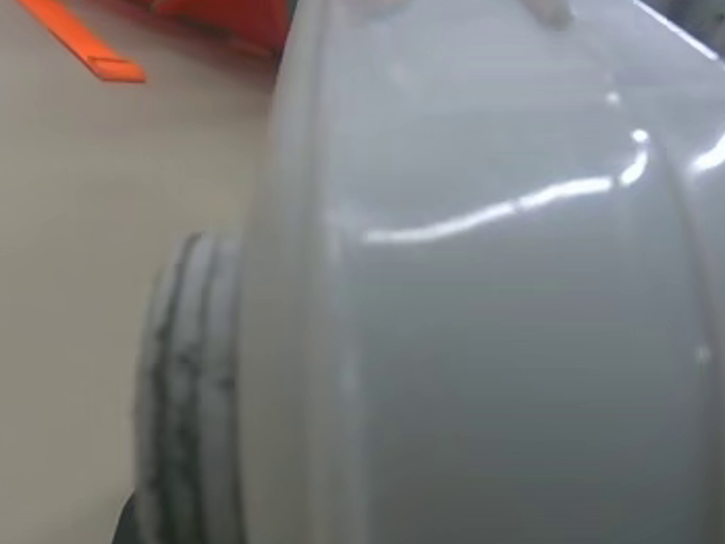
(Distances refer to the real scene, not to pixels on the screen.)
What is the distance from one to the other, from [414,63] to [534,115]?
0.045 ft

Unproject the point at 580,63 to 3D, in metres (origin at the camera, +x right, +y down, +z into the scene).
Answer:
(0.020, -0.019, 0.075)

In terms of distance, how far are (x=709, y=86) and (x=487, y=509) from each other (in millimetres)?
43

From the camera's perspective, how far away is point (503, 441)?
50 mm

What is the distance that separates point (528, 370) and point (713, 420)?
0.012 m

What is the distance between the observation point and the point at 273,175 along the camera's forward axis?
0.213 feet

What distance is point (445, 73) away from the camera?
0.073 metres

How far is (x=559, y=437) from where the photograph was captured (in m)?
0.051

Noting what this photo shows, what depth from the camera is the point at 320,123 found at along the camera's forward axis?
6.7 cm

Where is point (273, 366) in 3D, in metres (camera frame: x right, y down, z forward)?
(-0.006, 0.006, 0.055)

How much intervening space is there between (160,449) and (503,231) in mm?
28

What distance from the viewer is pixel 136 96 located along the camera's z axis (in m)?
0.349

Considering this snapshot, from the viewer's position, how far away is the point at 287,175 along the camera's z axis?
6.3cm

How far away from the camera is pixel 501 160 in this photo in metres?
0.061

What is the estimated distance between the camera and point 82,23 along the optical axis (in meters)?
0.381

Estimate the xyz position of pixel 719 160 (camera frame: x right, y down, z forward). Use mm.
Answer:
(26, -8, 61)

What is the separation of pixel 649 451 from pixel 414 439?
0.014 metres
